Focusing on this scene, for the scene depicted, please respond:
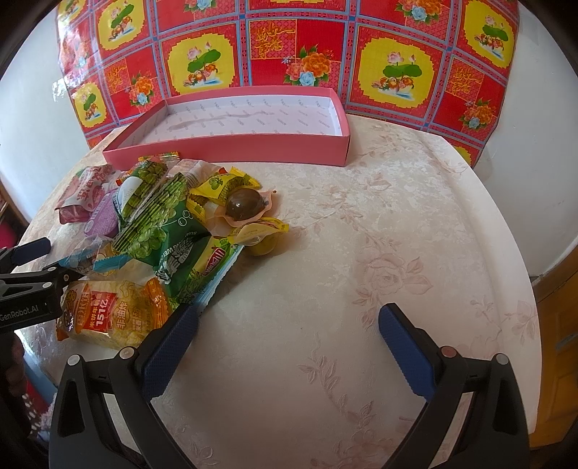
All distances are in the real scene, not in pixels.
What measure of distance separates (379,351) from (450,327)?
0.051m

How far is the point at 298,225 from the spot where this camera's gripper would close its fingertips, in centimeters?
5.3

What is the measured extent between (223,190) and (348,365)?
0.449 ft

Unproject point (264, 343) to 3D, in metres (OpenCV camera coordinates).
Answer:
(-0.013, 0.053, 0.105)

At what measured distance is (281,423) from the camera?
8.0 cm

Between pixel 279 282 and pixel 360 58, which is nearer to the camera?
pixel 279 282

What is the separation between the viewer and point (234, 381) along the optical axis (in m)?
0.093

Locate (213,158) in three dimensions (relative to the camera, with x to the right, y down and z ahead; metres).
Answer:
(-0.073, -0.080, 0.194)

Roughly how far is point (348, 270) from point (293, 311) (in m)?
0.042

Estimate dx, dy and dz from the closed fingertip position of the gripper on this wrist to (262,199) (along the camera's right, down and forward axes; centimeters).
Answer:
(-2.0, -6.6, 2.2)

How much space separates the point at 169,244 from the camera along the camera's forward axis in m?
0.097

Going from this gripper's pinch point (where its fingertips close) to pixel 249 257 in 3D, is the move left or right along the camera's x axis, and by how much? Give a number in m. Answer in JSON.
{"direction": "left", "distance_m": 0.026}

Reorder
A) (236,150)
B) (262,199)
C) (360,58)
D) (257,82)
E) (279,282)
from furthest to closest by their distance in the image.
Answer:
(257,82)
(360,58)
(236,150)
(262,199)
(279,282)

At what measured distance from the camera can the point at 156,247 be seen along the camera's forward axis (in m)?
0.099

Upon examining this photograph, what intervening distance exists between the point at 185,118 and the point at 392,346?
36.8 cm

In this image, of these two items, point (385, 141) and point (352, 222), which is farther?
point (385, 141)

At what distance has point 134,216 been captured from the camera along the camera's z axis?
104mm

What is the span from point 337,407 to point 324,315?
51 millimetres

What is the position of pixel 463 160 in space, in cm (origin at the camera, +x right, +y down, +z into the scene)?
(22.0, -10.3, 20.3)

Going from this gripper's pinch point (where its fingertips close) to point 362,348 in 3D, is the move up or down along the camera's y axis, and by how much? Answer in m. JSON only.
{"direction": "down", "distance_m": 0.020}

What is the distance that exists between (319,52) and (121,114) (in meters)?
0.387

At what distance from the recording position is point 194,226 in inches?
4.32

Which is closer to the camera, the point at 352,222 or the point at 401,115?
the point at 352,222

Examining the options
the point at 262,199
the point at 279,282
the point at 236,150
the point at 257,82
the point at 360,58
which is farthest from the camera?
the point at 257,82

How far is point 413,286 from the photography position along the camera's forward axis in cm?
12.2

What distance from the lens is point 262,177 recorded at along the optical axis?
0.183m

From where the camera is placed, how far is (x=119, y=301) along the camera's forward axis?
0.093 meters
